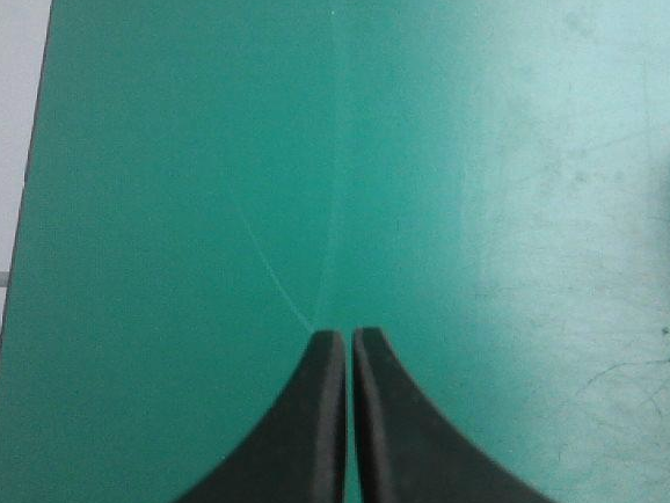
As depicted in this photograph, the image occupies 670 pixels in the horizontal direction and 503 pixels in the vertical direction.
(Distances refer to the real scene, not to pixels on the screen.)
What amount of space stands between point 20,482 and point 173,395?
0.10 meters

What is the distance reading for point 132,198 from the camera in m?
0.34

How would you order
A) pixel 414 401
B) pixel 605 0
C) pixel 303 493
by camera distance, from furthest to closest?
pixel 605 0
pixel 414 401
pixel 303 493

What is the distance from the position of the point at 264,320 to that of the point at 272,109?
11.8 centimetres

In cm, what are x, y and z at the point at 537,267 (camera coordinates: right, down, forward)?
(9.8, 0.7, 27.8)

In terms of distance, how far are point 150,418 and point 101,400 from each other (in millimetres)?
32

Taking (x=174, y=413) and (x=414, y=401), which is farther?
(x=174, y=413)

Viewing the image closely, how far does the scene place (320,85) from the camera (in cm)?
31.5

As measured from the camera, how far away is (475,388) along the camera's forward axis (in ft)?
0.92

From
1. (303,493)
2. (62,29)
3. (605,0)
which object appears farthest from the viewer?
(62,29)

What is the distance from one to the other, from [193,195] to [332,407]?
0.26 metres

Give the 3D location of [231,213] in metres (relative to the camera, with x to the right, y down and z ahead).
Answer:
(-0.058, -0.021, 0.319)

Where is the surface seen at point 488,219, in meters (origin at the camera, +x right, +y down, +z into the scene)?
(0.077, -0.016, 0.286)

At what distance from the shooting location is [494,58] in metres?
0.29

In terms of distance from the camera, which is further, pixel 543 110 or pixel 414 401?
pixel 543 110

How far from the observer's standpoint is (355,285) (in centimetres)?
29.8

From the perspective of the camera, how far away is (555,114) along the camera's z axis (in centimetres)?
28.2

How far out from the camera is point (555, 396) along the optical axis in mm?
270

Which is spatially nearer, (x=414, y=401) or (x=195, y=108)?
(x=414, y=401)

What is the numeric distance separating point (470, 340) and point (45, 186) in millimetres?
265

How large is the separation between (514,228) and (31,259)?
277 mm

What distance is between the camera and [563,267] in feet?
0.90

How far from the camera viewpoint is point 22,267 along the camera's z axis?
1.143 feet
